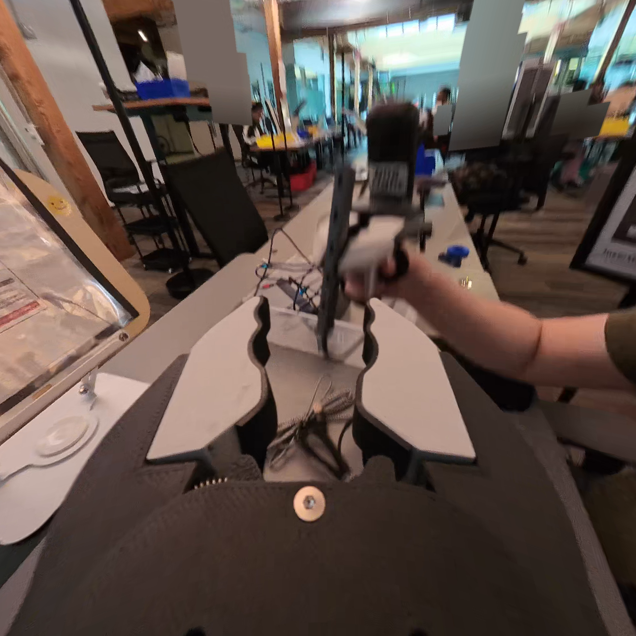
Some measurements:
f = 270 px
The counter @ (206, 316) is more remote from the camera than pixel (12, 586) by 1.2 ft.
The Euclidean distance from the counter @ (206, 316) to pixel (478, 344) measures 1.8 ft.
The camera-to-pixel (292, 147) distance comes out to 12.5 ft.
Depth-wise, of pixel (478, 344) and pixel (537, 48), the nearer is pixel (478, 344).
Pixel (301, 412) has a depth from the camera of 1.4 ft.
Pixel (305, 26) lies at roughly 16.0 ft from the camera.
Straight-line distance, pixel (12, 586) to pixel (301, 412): 1.1 ft.
